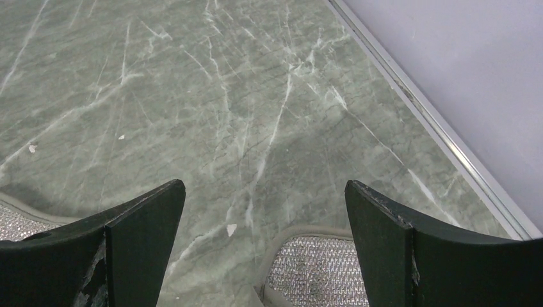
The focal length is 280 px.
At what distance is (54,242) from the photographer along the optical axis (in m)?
0.068

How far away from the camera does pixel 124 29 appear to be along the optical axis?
324 millimetres

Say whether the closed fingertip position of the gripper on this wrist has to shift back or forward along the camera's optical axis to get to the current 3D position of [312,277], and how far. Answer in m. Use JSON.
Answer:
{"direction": "forward", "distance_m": 0.036}

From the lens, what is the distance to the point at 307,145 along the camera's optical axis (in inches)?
9.75

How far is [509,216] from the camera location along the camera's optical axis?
0.725ft

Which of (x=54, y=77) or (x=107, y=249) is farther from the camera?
(x=54, y=77)

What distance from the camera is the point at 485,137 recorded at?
255 mm

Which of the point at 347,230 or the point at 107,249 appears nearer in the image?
the point at 107,249

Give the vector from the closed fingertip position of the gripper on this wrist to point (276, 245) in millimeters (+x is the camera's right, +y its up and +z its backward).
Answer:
(6, -46, -41)

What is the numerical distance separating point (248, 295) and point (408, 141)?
0.613ft

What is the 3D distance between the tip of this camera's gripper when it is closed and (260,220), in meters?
0.073

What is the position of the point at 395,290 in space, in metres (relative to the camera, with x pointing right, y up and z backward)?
(0.038, -0.044, -0.088)

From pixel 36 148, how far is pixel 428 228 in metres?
0.305

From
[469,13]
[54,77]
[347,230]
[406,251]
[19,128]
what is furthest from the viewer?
[54,77]

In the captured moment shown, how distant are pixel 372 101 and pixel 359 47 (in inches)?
3.11

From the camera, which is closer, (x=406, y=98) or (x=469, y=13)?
(x=469, y=13)

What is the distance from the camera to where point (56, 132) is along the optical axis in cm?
25.2

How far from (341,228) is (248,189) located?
0.079m

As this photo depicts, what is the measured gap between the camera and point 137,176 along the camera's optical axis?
23.1 centimetres

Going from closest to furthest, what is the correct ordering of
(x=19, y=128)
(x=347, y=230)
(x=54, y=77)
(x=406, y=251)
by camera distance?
(x=406, y=251)
(x=347, y=230)
(x=19, y=128)
(x=54, y=77)

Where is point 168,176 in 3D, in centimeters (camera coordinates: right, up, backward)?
(-9.1, -2.1, -23.2)

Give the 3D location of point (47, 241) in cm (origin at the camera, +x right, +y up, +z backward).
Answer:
(-5.8, -2.3, -6.9)

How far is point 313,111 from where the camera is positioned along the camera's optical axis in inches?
10.48

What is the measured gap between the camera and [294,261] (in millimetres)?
187

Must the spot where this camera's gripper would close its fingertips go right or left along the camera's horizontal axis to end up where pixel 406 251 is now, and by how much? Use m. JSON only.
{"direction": "right", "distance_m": 0.044}

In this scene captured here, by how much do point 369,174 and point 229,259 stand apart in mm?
132

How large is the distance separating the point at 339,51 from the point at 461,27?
0.375ft
